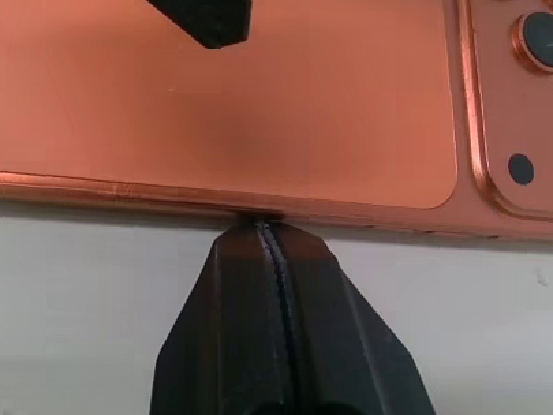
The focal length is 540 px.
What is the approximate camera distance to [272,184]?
0.091 metres

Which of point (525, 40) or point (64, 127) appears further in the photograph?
point (525, 40)

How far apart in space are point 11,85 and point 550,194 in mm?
105

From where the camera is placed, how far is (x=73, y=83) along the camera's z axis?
0.083 metres

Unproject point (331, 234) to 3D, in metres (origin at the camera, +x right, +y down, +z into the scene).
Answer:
(0.011, 0.005, 0.109)

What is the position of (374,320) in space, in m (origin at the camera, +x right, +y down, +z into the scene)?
(0.012, 0.014, 0.071)

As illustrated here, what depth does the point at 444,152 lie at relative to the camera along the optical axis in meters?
0.108

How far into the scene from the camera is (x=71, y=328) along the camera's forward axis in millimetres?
90

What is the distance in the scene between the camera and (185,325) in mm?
68

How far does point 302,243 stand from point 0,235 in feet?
0.166

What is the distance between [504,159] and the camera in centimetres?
11.3

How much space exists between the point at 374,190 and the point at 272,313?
40 millimetres

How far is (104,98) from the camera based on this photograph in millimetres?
84

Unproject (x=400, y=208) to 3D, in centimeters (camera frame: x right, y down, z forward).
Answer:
(2.2, 0.0, 10.2)

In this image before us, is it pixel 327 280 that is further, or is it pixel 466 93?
pixel 466 93

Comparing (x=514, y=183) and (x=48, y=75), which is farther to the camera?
(x=514, y=183)

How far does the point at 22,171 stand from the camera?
3.10 inches

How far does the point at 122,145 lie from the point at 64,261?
0.081ft

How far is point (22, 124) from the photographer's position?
79mm
